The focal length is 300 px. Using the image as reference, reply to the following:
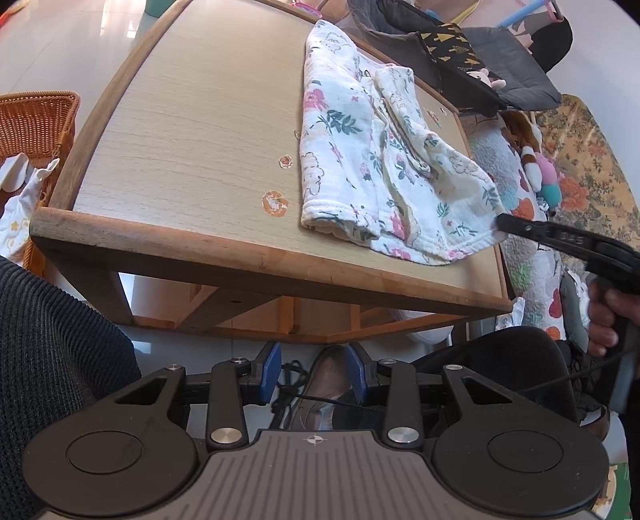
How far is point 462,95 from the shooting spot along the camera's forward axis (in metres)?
0.687

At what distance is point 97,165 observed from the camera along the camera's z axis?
5.22 inches

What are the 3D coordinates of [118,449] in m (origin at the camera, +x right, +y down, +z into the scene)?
(-0.044, 0.038, 0.047)

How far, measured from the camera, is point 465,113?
0.807 meters

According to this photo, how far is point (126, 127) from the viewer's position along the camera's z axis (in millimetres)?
147

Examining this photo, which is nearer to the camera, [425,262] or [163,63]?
[163,63]

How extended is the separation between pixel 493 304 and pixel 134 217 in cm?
36.8

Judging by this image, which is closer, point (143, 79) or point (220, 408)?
point (220, 408)

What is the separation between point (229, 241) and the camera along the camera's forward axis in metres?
0.162

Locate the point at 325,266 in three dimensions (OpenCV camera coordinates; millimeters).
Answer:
(5, -7, 192)

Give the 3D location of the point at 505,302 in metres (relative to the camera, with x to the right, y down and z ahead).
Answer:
(0.252, 0.034, 0.342)

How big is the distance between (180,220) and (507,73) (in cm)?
130.3

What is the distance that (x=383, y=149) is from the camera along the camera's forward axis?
0.882ft

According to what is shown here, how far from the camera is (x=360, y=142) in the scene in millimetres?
229

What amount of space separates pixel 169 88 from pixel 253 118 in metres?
0.072

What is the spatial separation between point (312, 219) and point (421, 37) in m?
0.611

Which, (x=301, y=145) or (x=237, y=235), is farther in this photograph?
(x=301, y=145)

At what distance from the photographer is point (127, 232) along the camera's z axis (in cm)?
13.1

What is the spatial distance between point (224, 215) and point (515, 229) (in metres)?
0.237

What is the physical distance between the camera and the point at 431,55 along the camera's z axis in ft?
1.760

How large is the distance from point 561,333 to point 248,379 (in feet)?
3.388

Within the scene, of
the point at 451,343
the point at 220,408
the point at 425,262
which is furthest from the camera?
the point at 451,343

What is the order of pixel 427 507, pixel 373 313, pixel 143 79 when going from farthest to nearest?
pixel 373 313 > pixel 143 79 > pixel 427 507
